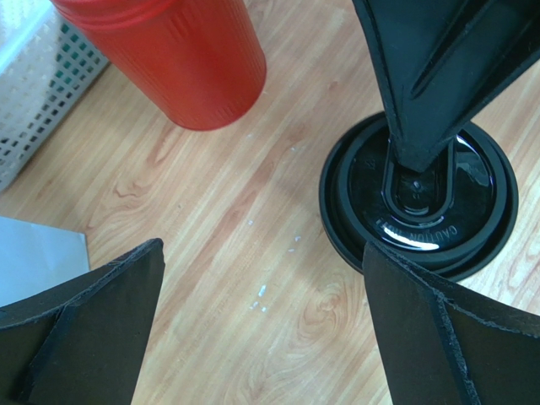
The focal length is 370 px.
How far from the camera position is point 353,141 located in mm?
171

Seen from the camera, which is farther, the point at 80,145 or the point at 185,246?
the point at 80,145

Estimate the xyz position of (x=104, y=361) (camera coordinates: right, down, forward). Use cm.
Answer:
(-4.3, 4.1, 9.3)

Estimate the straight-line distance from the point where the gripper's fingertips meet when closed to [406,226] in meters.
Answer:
0.065

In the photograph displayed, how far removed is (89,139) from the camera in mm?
349

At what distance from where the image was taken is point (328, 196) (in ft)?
0.589

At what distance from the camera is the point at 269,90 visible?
31.9 cm

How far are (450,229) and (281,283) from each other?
5.74 inches

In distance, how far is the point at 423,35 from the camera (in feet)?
0.408

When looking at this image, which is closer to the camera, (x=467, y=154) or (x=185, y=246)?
(x=467, y=154)

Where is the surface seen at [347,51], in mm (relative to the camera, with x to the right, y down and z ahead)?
(66, -129, 312)

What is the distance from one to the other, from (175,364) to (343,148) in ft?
0.690

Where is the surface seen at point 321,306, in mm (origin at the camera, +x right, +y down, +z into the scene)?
(37, 76, 266)

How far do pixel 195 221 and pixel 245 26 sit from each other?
15.5 centimetres

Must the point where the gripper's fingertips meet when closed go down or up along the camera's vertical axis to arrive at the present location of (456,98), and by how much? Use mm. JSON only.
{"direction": "up", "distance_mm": 58}

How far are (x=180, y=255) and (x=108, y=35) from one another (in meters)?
0.169

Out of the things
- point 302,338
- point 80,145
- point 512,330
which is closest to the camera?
point 512,330

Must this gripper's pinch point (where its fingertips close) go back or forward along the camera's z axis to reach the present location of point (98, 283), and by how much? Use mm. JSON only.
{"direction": "back", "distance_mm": 53}

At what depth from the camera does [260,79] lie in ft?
1.020

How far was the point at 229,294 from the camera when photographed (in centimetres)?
28.3

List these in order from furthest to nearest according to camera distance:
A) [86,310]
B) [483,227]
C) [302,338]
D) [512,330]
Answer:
[302,338] → [483,227] → [86,310] → [512,330]

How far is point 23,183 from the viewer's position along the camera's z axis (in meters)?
0.354

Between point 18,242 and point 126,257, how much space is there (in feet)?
0.599

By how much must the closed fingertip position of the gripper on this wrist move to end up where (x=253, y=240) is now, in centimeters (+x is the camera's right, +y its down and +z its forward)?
(-1.0, 1.1, 14.0)

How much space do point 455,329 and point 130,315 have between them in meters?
0.090

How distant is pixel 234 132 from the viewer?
316 millimetres

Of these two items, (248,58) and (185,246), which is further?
(185,246)
